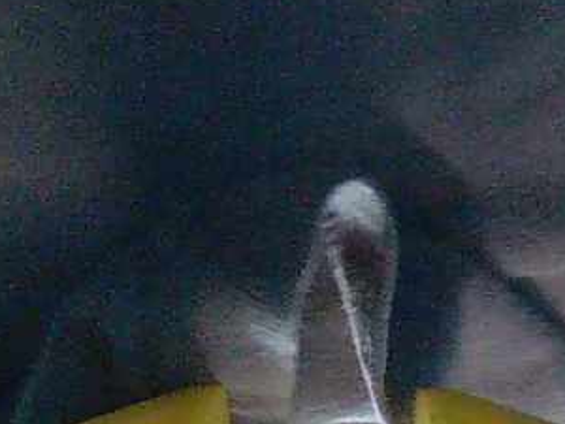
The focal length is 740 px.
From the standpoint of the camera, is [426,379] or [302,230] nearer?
[302,230]

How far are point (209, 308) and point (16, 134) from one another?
0.036m

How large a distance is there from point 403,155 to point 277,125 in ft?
0.066

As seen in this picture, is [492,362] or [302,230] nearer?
[302,230]

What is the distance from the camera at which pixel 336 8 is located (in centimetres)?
9.6

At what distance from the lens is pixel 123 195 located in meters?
0.107

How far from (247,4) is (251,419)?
5.4cm

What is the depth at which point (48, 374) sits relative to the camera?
10.5 cm

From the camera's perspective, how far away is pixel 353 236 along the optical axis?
0.340 ft

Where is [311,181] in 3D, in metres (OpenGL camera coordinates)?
(0.004, 0.004, -0.102)

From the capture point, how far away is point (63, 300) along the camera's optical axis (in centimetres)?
11.2

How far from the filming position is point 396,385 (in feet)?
0.391

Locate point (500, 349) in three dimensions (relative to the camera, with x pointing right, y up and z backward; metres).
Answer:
(0.038, -0.024, -0.127)

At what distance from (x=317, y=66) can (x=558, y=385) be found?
3.06 inches

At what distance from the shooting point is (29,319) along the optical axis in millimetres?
116

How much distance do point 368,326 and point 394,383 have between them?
14 mm

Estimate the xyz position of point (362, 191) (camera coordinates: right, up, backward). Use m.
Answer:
(0.011, 0.003, -0.101)

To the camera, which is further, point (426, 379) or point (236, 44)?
point (426, 379)

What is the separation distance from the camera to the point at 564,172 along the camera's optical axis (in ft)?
0.375

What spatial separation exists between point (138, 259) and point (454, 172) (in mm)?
49

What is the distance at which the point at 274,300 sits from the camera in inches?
3.64
